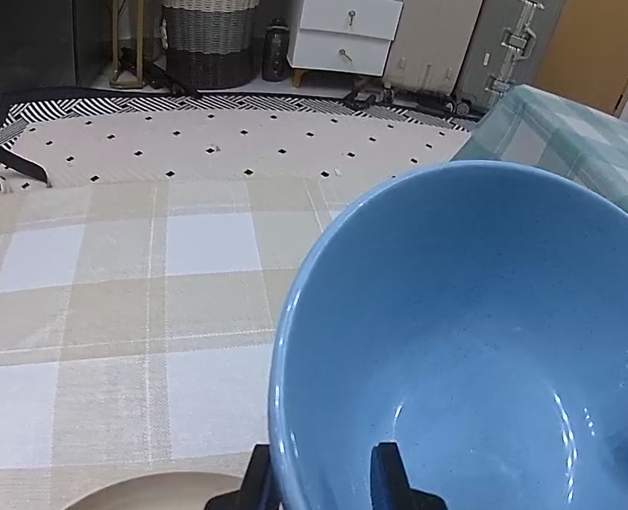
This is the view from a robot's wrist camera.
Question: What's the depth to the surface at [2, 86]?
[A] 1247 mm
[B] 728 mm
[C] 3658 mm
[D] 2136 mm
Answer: A

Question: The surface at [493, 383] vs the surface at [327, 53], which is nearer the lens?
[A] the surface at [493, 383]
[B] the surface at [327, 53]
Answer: A

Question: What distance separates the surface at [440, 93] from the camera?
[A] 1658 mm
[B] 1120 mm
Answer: A

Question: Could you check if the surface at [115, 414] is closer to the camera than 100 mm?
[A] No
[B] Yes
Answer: A

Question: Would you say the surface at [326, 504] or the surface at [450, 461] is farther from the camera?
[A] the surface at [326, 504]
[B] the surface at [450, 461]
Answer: B

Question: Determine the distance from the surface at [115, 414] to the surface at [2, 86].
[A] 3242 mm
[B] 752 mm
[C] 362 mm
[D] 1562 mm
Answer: D

